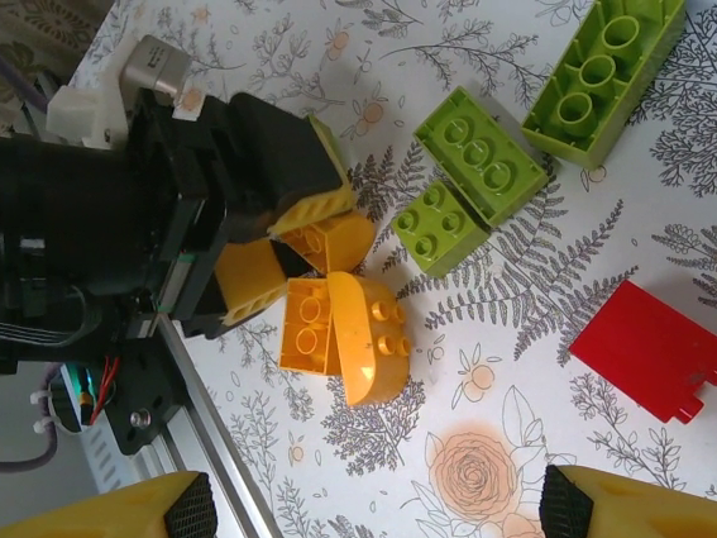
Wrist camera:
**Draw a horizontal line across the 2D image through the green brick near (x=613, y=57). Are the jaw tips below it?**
yes

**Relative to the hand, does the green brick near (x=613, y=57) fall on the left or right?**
right

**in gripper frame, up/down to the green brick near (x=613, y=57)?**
7.8 cm up

